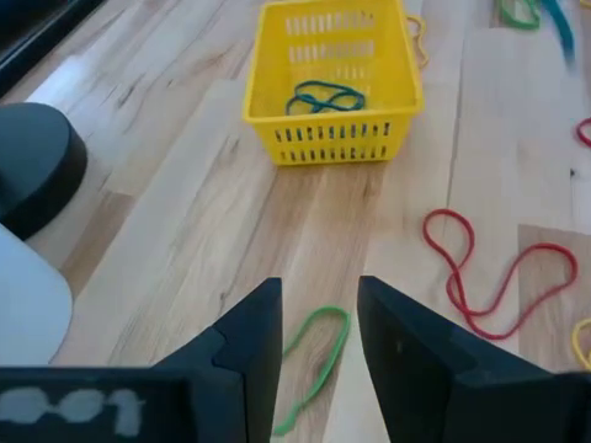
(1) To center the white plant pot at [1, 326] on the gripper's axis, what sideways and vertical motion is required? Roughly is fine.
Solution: left 157mm, down 63mm
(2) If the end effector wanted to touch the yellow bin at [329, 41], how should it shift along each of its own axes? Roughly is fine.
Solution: right 26mm, up 89mm, forward 294mm
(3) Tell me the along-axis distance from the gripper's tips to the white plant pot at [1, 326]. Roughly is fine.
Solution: 76mm
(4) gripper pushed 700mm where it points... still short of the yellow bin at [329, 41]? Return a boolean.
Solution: false
